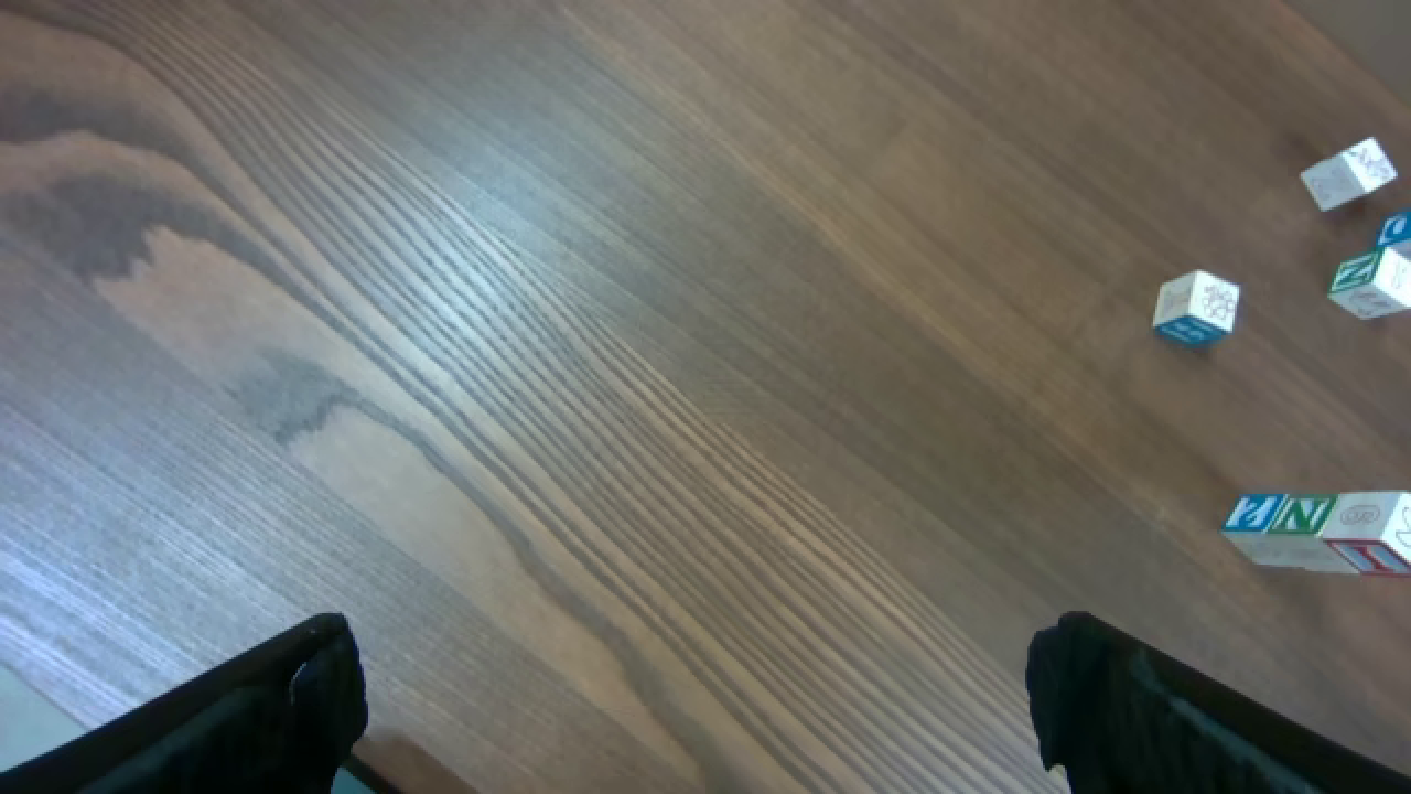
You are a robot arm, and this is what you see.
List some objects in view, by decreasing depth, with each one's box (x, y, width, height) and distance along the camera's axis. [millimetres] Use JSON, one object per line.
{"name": "white letter block", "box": [1301, 139, 97, 73], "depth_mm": 454}
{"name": "white letter block", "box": [1153, 271, 88, 75], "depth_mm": 414}
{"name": "white letter block", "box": [1221, 494, 137, 79], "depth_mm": 394}

